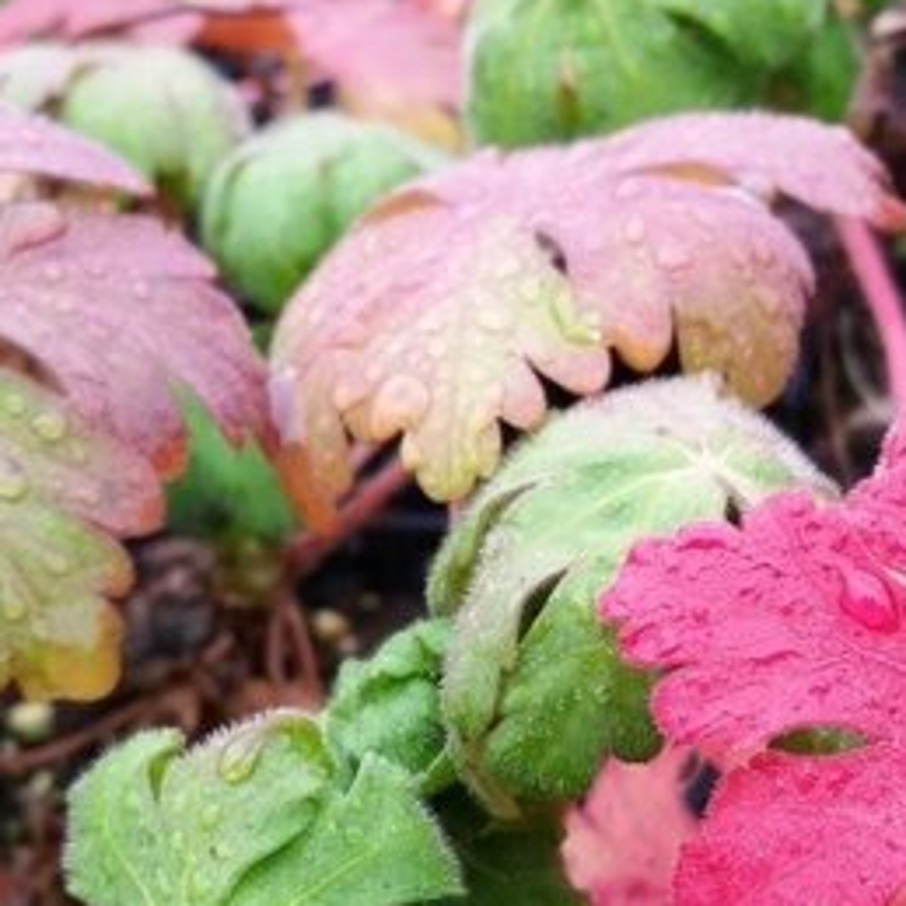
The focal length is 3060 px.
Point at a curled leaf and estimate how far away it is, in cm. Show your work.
Position in the image: (554, 292)
Opposite edges: (274, 404), (876, 166)
Apparent span = √((876 − 274)² + (404 − 166)²) = 647 px
Real span ≈ 5.9 cm
Distance = focal length × real span / apparent span = 3060 × 5.9 / 647 = 27.9 cm
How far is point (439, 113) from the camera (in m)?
0.38
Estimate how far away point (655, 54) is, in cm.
32.0
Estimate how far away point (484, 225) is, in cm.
28.2
